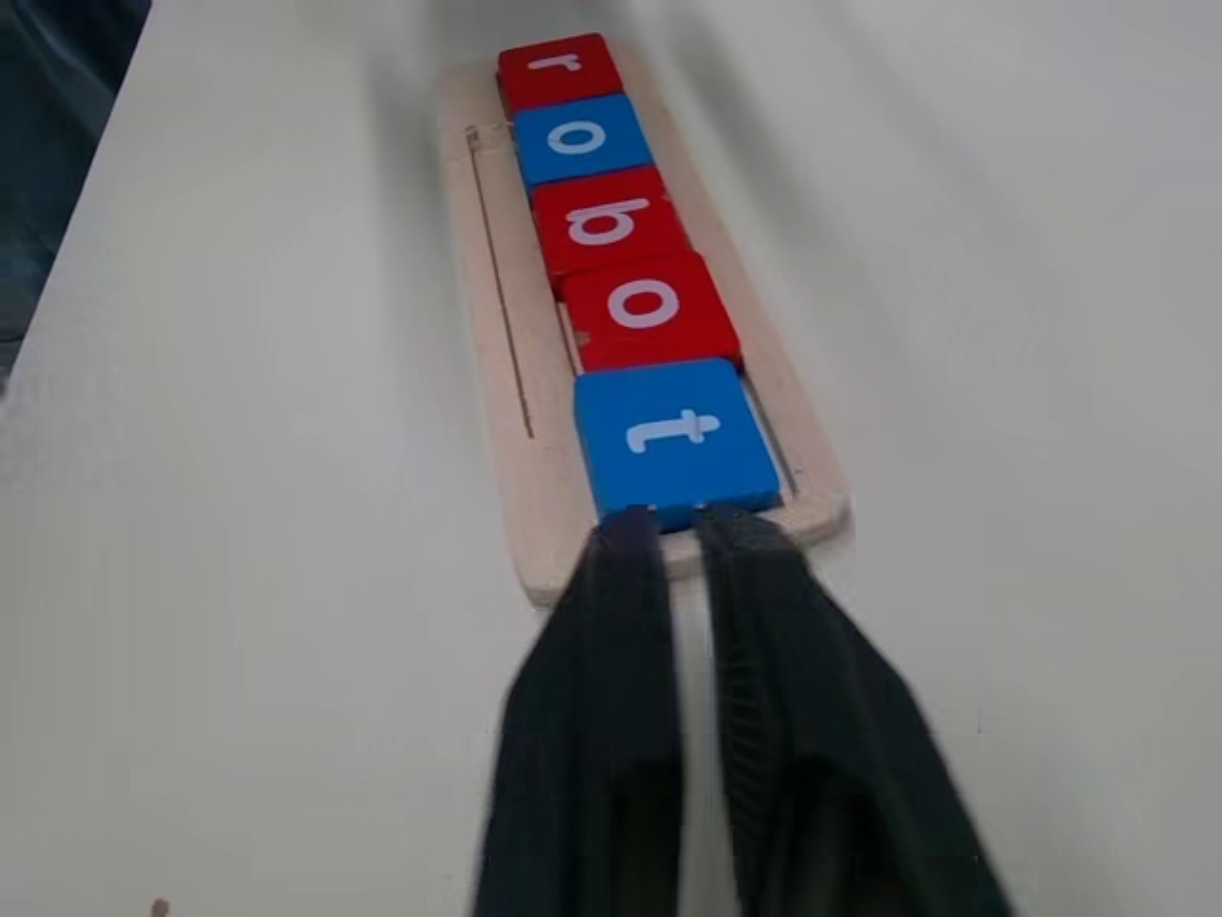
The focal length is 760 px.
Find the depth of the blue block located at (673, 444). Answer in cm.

roughly 11.9 cm

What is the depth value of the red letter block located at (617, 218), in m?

roughly 0.155 m

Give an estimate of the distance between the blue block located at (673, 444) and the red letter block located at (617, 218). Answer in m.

roughly 0.060 m

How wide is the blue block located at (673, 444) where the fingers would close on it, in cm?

roughly 2.8 cm

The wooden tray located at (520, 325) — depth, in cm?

roughly 14.6 cm

